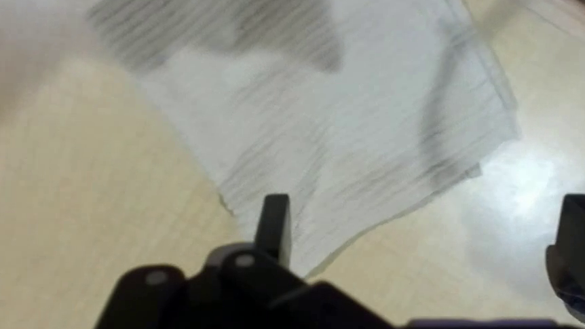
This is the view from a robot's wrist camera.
Query: For this image, determine the depth of the point at <462, 91>. Use m. Answer in a sentence.
Result: In this image, the depth of the point at <462, 91> is roughly 0.304 meters.
Query: Measure how far the towel at <365, 97> and the point at <462, 91> are from each other. Use m. Answer in a sentence.
Result: The vector from the towel at <365, 97> to the point at <462, 91> has a length of 0.061 meters.
Query: Not the pixel distance, the real one: how far is the point at <403, 185> from the point at <386, 316> (m)? Answer in a sentence.
Result: Measured in 3D, the distance from the point at <403, 185> to the point at <386, 316> is 0.101 meters.
